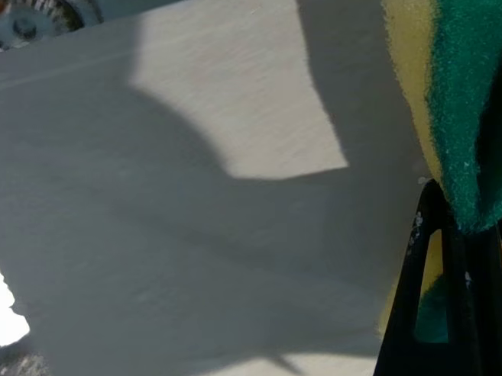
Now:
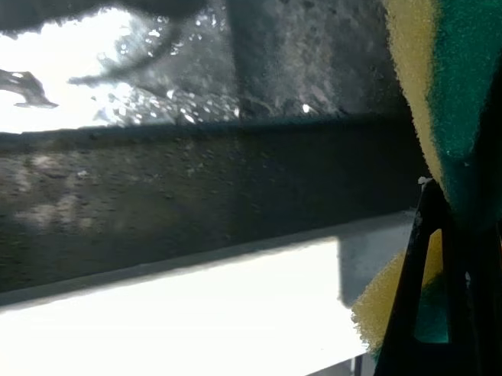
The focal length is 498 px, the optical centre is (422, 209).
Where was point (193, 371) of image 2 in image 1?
out of view
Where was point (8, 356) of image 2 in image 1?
out of view
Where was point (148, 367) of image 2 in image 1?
out of view
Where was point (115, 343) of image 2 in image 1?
out of view
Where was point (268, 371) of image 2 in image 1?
out of view
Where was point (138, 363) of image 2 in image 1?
out of view
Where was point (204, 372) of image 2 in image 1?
out of view
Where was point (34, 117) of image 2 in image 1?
out of view
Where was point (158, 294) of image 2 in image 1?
out of view
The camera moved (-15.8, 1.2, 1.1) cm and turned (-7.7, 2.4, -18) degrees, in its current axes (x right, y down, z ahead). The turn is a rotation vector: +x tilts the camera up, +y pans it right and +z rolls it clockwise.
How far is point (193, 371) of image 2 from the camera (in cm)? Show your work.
Match in image 1: out of view, so can't triangulate
Depth ~ 27.7 cm
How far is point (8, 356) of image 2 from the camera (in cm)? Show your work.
Match in image 1: out of view, so can't triangulate
Depth ~ 21.7 cm
